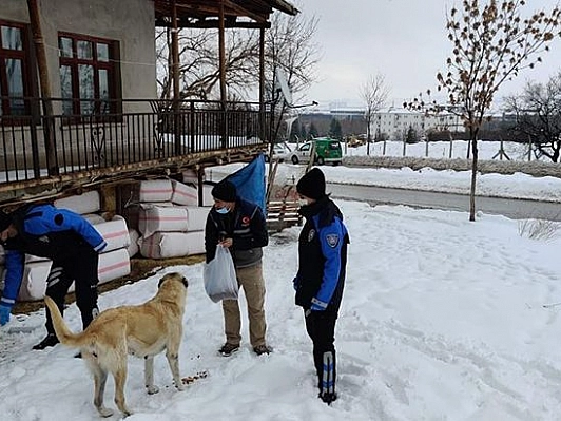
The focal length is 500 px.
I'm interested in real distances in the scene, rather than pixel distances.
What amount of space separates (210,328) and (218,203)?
1659 millimetres

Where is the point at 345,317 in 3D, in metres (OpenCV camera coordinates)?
(0.76, 1.25, 5.91)

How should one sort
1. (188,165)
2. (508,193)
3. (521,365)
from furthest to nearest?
(508,193) → (188,165) → (521,365)

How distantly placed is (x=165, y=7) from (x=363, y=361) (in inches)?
406

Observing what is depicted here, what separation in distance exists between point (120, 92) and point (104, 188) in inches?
108

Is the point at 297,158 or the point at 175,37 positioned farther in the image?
the point at 297,158

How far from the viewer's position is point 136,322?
3.67 meters

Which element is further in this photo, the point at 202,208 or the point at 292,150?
the point at 292,150

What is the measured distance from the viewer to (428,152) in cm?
3960

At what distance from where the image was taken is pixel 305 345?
506 centimetres

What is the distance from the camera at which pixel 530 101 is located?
36.0 meters

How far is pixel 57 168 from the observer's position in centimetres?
628

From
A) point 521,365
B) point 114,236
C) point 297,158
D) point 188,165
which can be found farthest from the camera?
point 297,158

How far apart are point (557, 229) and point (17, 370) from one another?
11.8m

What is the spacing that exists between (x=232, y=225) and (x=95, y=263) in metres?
1.44

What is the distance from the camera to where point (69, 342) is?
3.28 metres

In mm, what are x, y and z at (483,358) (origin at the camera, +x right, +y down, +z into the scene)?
(1893, 1381, 4790)

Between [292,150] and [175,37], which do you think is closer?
[175,37]

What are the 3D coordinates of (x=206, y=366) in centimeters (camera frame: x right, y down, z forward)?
(-69, 144, 458)

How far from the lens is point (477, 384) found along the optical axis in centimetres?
430

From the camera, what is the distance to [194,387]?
13.6 ft

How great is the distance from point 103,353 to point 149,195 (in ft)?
18.5

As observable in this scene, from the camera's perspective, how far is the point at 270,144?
1226cm
